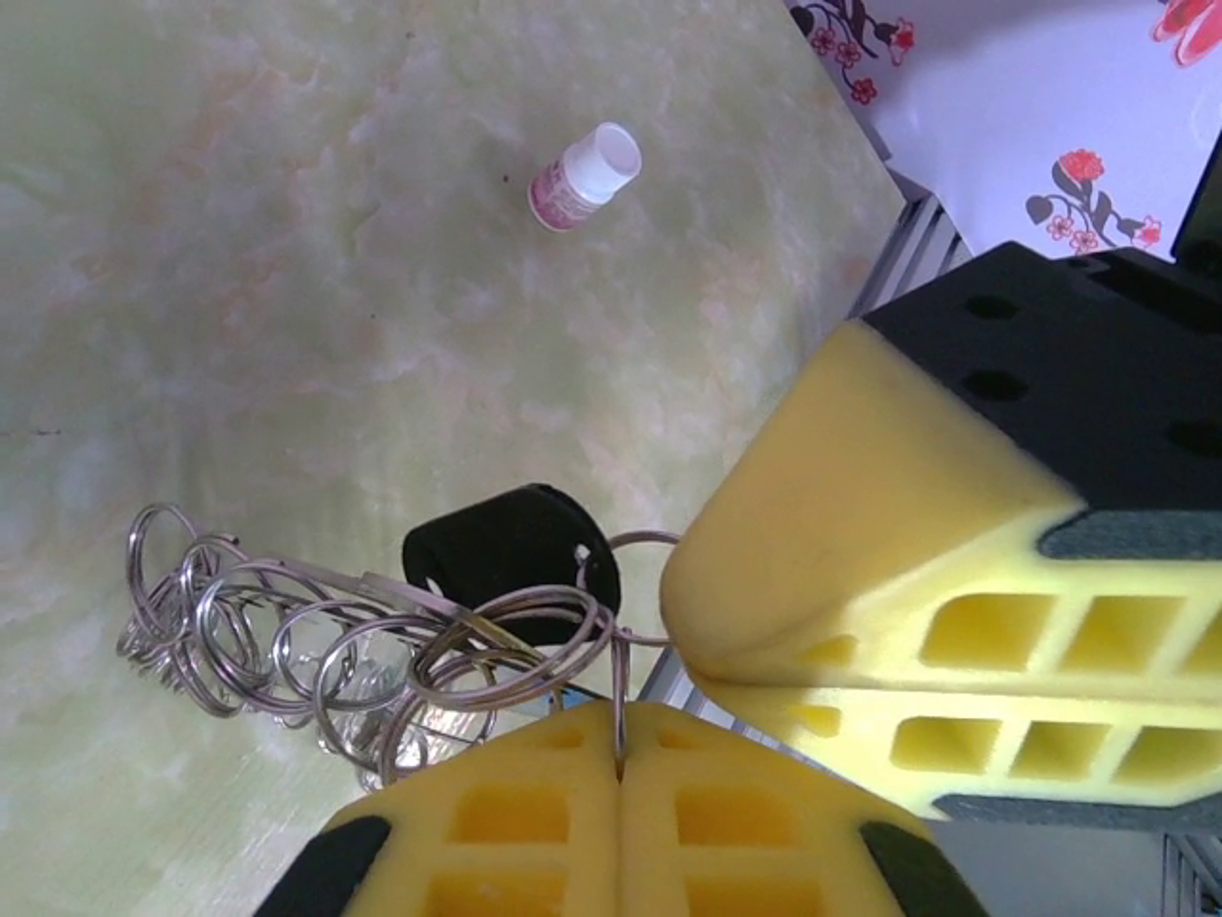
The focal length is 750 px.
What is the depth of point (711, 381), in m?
0.40
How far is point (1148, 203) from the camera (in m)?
0.57
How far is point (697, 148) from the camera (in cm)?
44.2
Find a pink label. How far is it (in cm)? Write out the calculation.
Location: (558, 205)
Edge pixels: (536, 176), (577, 223)
Apparent size = √((577 - 536)² + (223 - 176)²) = 62 px
Real size ≈ 2.8 cm
Depth = focal length · real size / apparent size = 750 · 2.8 / 62 = 33.9 cm
